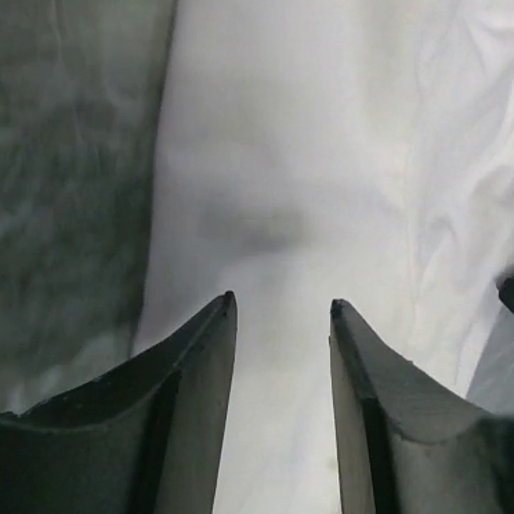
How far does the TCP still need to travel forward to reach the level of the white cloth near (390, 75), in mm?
About 71 millimetres.
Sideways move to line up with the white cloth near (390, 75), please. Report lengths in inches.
Right by 1.3 inches.
